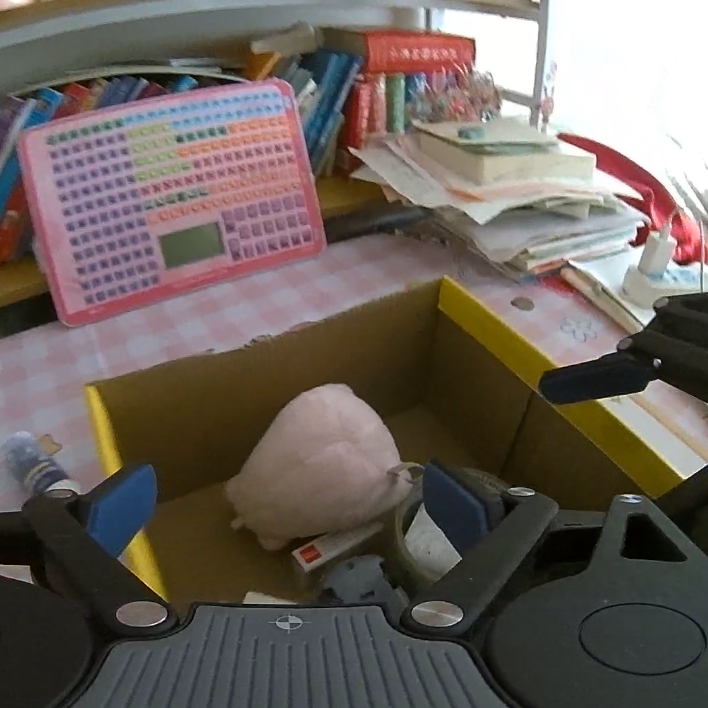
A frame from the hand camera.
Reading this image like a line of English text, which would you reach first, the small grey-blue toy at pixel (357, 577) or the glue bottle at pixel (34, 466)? the glue bottle
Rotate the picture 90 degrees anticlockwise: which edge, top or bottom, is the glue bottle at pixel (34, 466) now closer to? bottom
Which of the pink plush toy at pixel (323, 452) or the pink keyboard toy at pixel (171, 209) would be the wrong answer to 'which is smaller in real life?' the pink keyboard toy
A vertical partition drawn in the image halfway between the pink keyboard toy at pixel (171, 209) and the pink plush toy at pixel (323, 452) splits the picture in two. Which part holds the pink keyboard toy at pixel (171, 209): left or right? left
